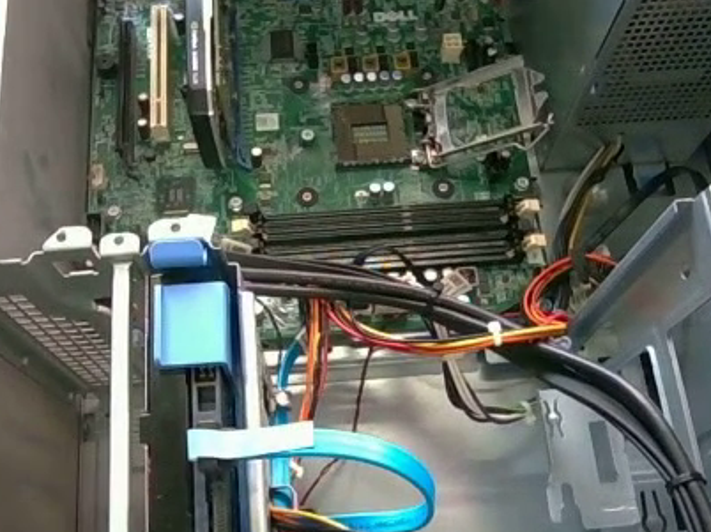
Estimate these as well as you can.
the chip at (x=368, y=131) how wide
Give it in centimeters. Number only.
4.1
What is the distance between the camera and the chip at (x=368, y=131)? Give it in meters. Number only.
0.394
